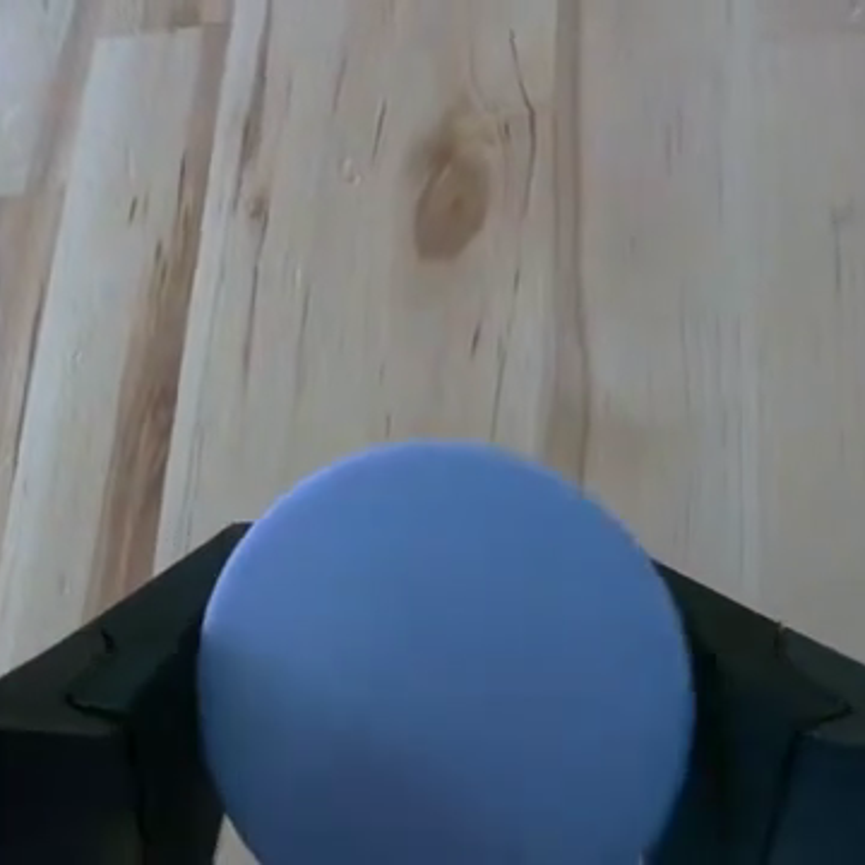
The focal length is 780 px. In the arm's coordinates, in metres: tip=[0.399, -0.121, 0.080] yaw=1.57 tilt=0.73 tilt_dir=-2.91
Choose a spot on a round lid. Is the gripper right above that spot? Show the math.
Round lid: at (445, 649)
Going straight down, the gripper lands at: (409, 575)
Gap right in the image ≈ 0.008 m
Gap up in the image ≈ -0.014 m
Image right, in the arm's axes = (cos(yaw), sin(yaw)) = (cos(1.57), sin(1.57)) = (0.001, 1.000)
Image up, in the arm's axes = (-sin(yaw), cos(yaw)) = (-1.000, 0.001)
Move = gap right × image right + gap up × image up = 0.008 × (0.001, 1.000) + (-0.014) × (-1.000, 0.001) = (0.014, 0.008) m
New position = tip + move = (0.399, -0.121) + (0.014, 0.008) = (0.413, -0.113) m
Distance to move = √(0.014² + 0.008²) = 0.016 m
Lined up (within 0.02 m)? 0.016 < 0.02, so yes
